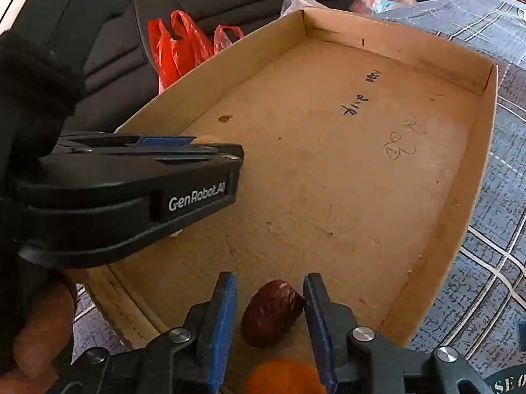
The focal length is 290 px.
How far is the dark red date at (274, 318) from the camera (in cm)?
12.2
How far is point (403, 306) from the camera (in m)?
0.11
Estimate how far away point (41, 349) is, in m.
0.07
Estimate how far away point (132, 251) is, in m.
0.07
